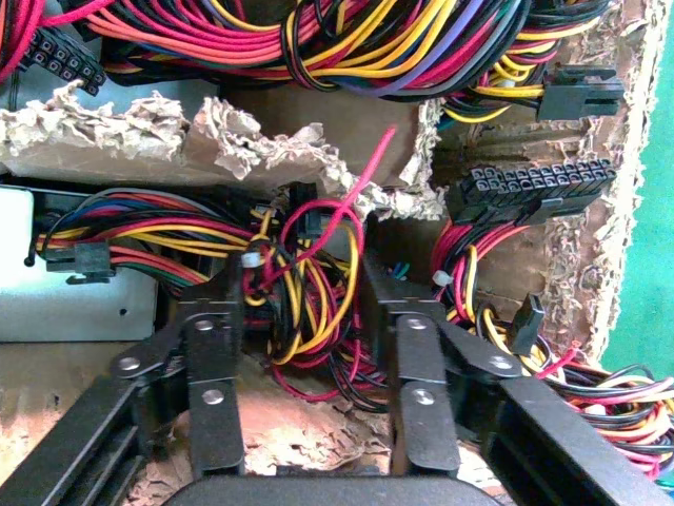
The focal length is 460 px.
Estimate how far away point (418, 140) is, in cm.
14.2
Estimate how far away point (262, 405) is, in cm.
15.0
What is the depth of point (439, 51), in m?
0.098
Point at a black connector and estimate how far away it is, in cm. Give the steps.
Position in the image: (582, 86)
Opposite edges: (580, 65), (580, 117)
Size in the image = 117 − 65 = 52 px
Real size ≈ 1.4 cm
Depth = focal length × real size ÷ size in the image = 460 × 1.4 ÷ 52 = 12.4 cm
